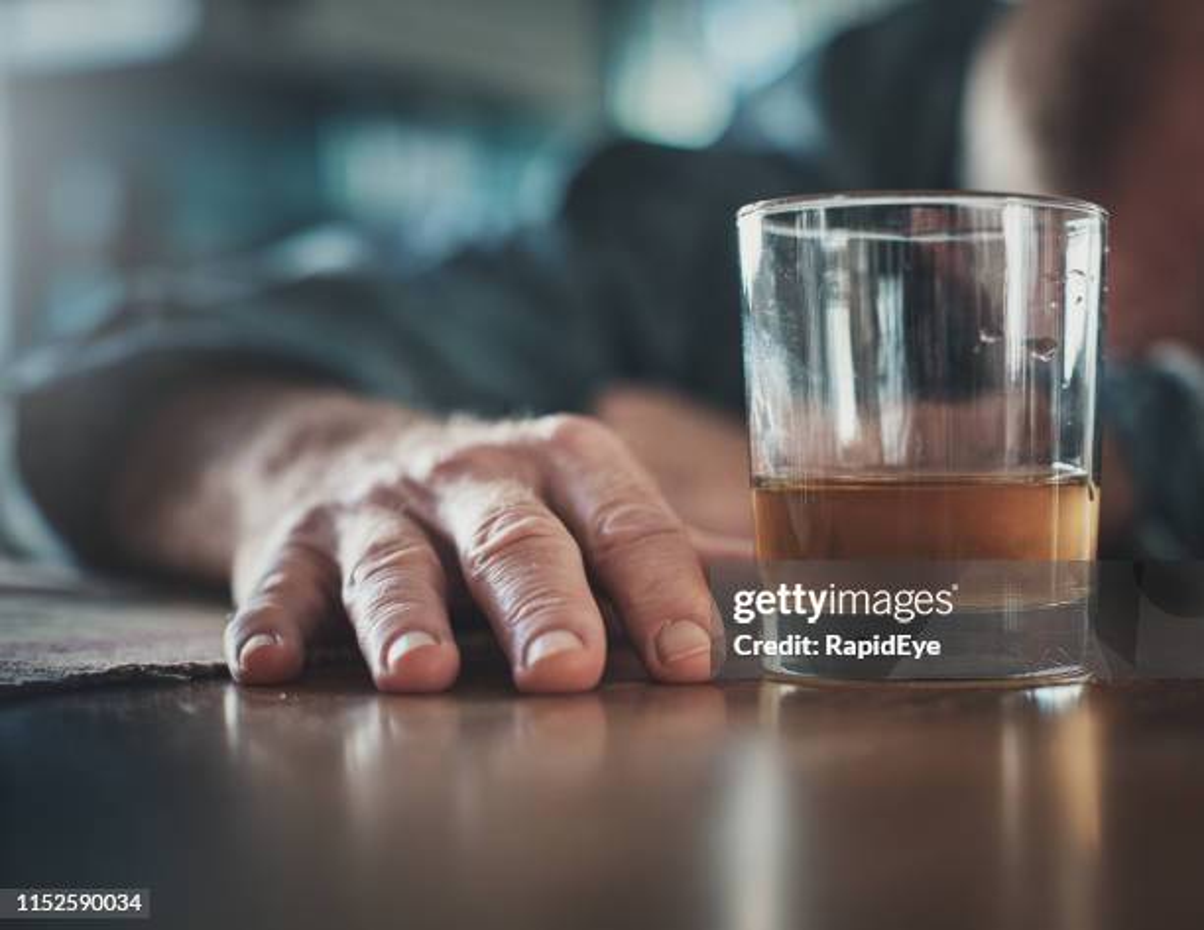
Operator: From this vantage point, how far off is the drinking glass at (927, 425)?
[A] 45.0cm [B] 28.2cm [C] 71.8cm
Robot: A
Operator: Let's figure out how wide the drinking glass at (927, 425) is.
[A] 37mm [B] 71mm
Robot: B
